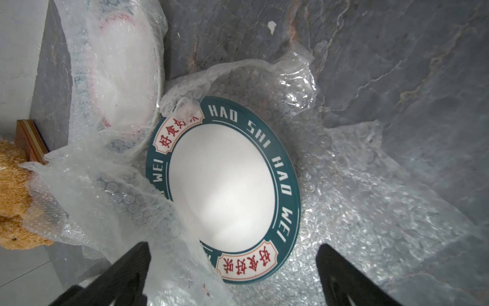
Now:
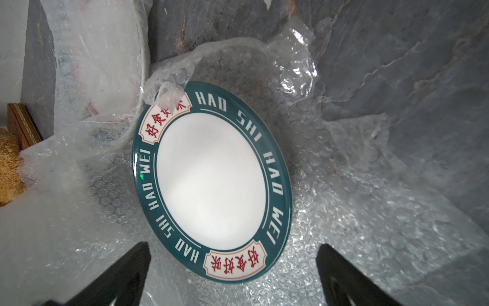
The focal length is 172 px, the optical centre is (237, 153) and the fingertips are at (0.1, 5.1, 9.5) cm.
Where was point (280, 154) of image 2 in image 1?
[288, 158]
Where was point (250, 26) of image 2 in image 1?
[257, 47]
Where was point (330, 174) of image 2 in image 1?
[333, 174]
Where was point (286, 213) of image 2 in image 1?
[295, 211]
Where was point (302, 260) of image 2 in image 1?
[310, 257]
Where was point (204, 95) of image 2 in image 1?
[217, 108]
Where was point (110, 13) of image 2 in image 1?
[129, 38]
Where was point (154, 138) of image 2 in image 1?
[167, 148]
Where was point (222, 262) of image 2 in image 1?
[234, 263]
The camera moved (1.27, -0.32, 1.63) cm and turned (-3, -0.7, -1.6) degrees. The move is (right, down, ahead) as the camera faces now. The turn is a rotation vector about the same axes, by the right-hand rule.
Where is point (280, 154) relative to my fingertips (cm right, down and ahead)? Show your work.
Match in image 1: (288, 158)
Lens distortion: small
Without the rotation = (288, 158) rotated by (3, 0.7, 1.6) degrees = (290, 150)
Shift in x = 290 − 280 = 10 px
Pixels from centre = 290 − 237 = 53 px
Depth = (focal length × move right − pixels from centre × move ahead) ÷ shift = (172 × 1.27 − 53 × 1.63) ÷ 10 = (218.44 − 86.39) ÷ 10 = 132.05 ÷ 10 = 13.2 cm
Right of the camera = (x − centre x) × depth ÷ focal length = (280 − 237) × 13.2 ÷ 172 = 3.3 cm
Down from the camera = (y − centre y) × depth ÷ focal length = (154 − 153) × 13.2 ÷ 172 = 0.1 cm
Offset = (right, down, depth) − fingertips = (3.3, 0.1, 13.2) − (0.1, 5.1, 9.5) = (3.2, -5.0, 3.7) cm
If I closed now, would that point be between the fingertips? no
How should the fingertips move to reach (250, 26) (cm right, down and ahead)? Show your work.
Match in image 1: (257, 47)
Lens distortion: small
Without the rotation = (257, 47) rotated by (3, 0.7, 1.6) degrees = (263, 35)
Shift in x = 263 − 250 = 13 px
Pixels from centre = 263 − 237 = 26 px
Depth = (focal length × move right − pixels from centre × move ahead) ÷ shift = (172 × 1.27 − 26 × 1.63) ÷ 13 = (218.44 − 42.38) ÷ 13 = 176.06 ÷ 13 = 13.5 cm
Right of the camera ≈ 1.0 cm
Down from the camera ≈ -9.3 cm
Offset = (right, down, depth) − fingertips = (1.0, -9.3, 13.5) − (0.1, 5.1, 9.5) = (0.9, -14.4, 4.0) cm
If I closed now, would that point be between the fingertips? no
